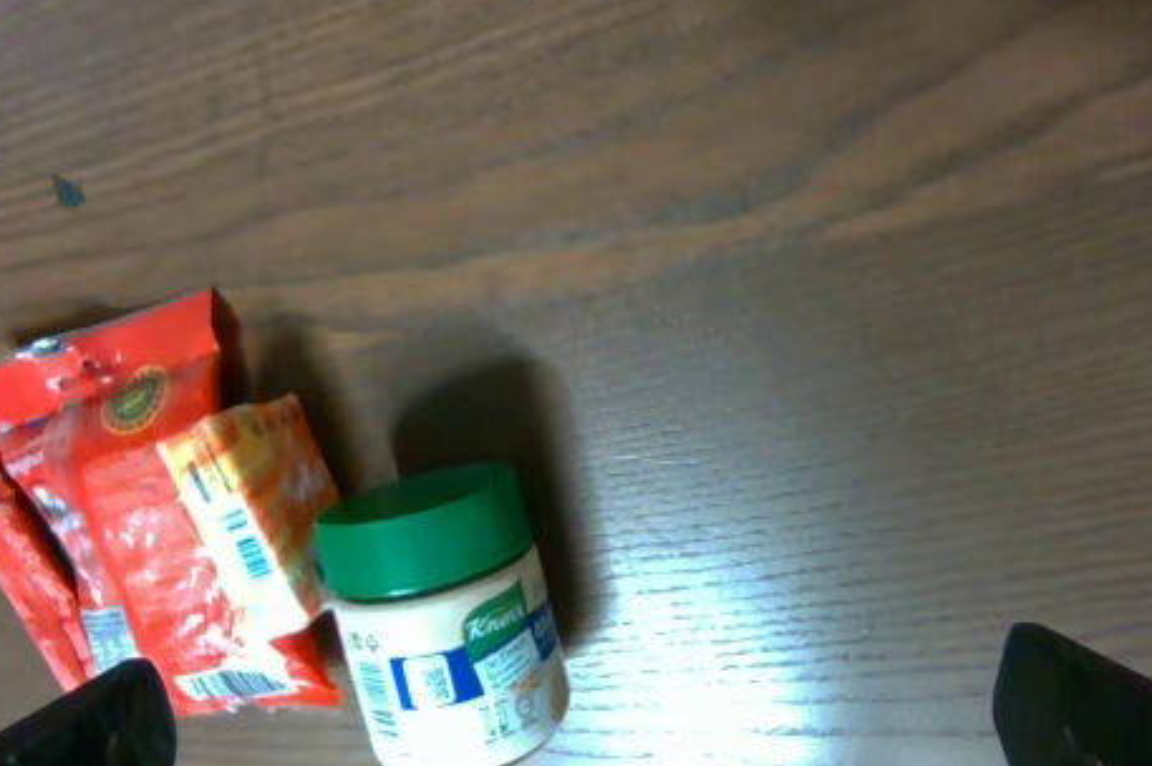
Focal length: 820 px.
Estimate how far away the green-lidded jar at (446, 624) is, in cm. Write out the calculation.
True size ≈ 6.1 cm
Opposite edges: (347, 650), (545, 599)
Size in the image = √((545 − 347)² + (650 − 599)²) = 204 px
Depth = focal length × true size / size in the image = 820 × 6.1 / 204 = 24.5 cm
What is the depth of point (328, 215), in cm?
28.5
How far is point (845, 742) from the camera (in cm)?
27.3
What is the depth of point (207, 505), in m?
0.261
